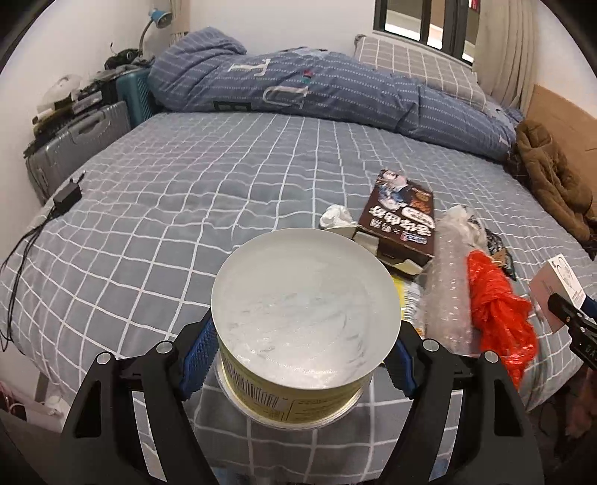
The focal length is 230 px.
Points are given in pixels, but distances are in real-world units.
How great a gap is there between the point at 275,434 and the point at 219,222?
241 millimetres

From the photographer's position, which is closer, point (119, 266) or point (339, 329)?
point (339, 329)

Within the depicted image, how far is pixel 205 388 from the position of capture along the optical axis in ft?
0.469

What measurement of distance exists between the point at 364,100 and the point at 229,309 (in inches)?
30.46

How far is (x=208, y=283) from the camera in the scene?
216 mm

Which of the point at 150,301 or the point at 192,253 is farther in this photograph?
the point at 192,253

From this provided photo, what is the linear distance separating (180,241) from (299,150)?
1.110 ft

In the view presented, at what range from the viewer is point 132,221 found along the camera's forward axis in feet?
0.865

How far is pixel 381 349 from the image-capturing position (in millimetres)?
63

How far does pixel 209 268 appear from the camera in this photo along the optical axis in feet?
0.750

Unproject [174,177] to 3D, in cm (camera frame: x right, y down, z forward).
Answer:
(-22.0, -12.3, 36.0)

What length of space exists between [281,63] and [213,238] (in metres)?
0.706

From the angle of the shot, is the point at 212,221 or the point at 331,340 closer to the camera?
the point at 331,340

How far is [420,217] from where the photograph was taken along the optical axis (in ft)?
0.802

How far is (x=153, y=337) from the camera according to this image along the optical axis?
6.64 inches

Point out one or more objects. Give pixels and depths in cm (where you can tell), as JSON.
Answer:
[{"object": "round yellow tub", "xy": [305, 320], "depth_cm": 6.8}, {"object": "suitcase", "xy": [74, 145]}, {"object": "charger", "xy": [66, 194]}, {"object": "crumpled tissue", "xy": [335, 216], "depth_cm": 26.5}]

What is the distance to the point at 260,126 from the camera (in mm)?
608

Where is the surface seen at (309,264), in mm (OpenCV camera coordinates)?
(5, 7, 82)
